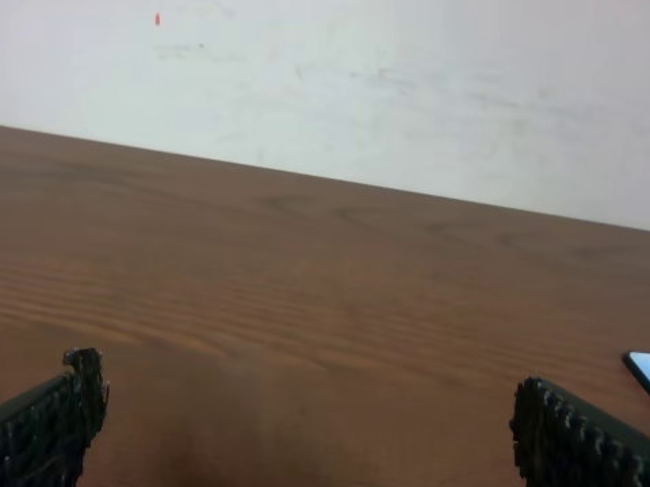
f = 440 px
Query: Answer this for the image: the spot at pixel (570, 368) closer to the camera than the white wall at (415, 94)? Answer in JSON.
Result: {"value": true}
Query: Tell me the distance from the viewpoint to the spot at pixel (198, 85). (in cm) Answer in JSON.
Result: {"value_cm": 54.6}
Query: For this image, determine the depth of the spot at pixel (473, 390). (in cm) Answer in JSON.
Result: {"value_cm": 32.9}
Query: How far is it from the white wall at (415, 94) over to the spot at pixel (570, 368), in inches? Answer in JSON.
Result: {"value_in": 14.0}
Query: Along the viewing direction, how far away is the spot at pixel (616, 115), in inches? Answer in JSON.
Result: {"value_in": 22.4}
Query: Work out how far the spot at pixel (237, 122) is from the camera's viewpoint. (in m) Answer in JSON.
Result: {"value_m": 0.570}
